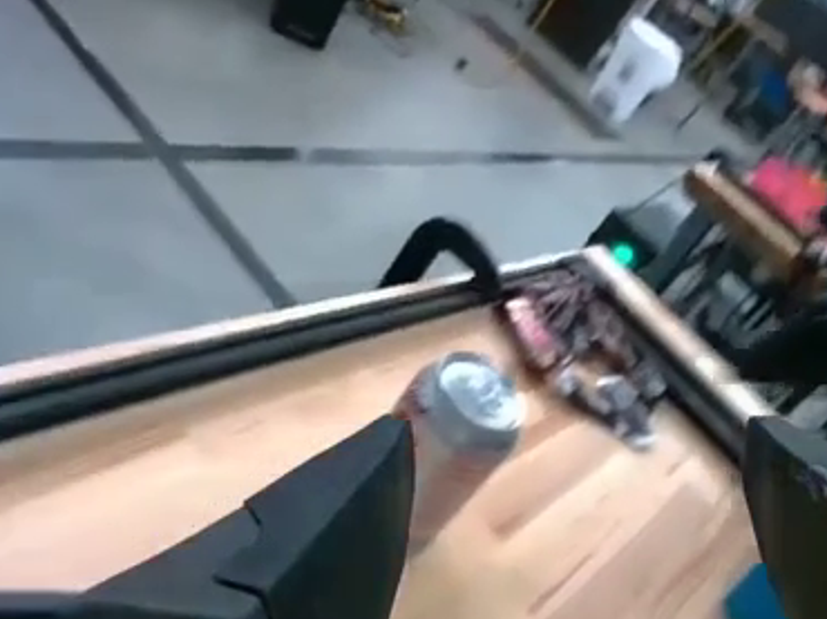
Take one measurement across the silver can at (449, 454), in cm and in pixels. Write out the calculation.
True size ≈ 6.0 cm
Opposite edges: (398, 406), (481, 483)
Size in the image = √((481 − 398)² + (483 − 406)²) = 113 px
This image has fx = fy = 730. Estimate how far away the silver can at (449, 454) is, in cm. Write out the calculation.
Depth = focal length × true size / size in the image = 730 × 6.0 / 113 = 38.8 cm
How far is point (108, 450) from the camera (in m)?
0.375
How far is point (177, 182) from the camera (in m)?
2.032
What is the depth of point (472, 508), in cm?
49.4
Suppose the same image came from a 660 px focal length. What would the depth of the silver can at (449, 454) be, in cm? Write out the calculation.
Depth = focal length × true size / size in the image = 660 × 6.0 / 113 = 35.0 cm
